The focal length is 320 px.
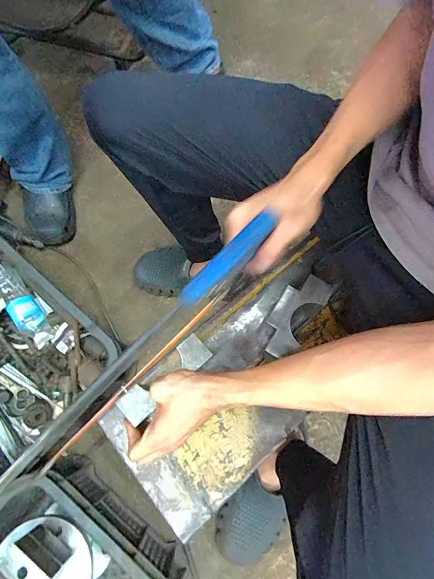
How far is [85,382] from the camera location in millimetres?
728

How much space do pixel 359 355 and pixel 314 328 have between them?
0.211m

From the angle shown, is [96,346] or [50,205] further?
[50,205]

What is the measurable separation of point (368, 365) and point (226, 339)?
241 millimetres

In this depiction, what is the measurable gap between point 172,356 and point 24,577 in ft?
1.162

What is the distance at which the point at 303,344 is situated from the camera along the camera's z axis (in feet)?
1.606

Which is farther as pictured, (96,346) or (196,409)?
(96,346)

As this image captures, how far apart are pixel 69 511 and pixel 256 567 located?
0.396 m

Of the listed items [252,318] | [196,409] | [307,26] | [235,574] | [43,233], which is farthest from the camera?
[307,26]

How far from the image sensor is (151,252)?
31.80 inches

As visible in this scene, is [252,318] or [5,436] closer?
[252,318]

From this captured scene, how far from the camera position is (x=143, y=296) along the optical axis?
0.826 meters

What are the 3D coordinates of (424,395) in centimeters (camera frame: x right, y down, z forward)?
(16.2, 8.3, 24.9)

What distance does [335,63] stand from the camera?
1.119m

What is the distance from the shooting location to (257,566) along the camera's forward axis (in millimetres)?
647

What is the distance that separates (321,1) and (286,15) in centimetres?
15.0

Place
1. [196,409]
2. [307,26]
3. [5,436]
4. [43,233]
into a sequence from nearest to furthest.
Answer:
[196,409] → [5,436] → [43,233] → [307,26]

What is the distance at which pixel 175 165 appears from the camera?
0.437 meters

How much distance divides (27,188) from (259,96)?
0.679m

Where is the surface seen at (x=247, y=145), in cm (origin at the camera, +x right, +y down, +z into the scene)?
(4.2, -19.8, 43.8)

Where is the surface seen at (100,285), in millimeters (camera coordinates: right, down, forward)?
(-303, -10, 829)

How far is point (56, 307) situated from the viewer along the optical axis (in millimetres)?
767

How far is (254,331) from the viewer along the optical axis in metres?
0.488
